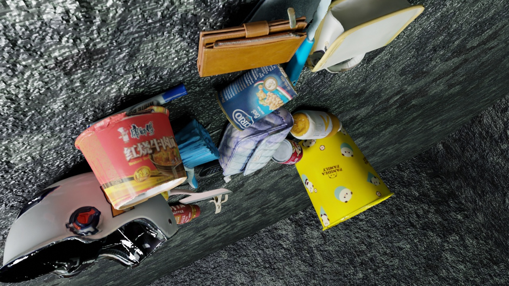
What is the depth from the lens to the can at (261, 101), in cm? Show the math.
Edge pixels: (224, 113), (287, 75)
Physical size across the line of sight ≈ 11.6 cm
Apparent size = √((287 − 224)² + (113 − 75)²) = 74 px
Focal length ≈ 360 px
Distance = focal length × physical size ÷ apparent size = 360 × 11.6 ÷ 74 = 56.4 cm
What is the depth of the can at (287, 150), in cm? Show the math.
Edge pixels: (293, 140), (279, 163)
Physical size across the line of sight ≈ 7.2 cm
Apparent size = √((293 − 279)² + (163 − 140)²) = 27 px
Distance = focal length × physical size ÷ apparent size = 360 × 7.2 ÷ 27 = 96.0 cm
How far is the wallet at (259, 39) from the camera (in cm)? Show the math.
Edge pixels: (197, 62), (305, 33)
Physical size across the line of sight ≈ 14.2 cm
Apparent size = √((305 − 197)² + (62 − 33)²) = 112 px
Distance = focal length × physical size ÷ apparent size = 360 × 14.2 ÷ 112 = 45.6 cm
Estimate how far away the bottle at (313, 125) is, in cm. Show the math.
Edge pixels: (293, 125), (341, 125)
Physical size across the line of sight ≈ 11.8 cm
Apparent size = 341 − 293 = 48 px
Distance = focal length × physical size ÷ apparent size = 360 × 11.8 ÷ 48 = 88.5 cm
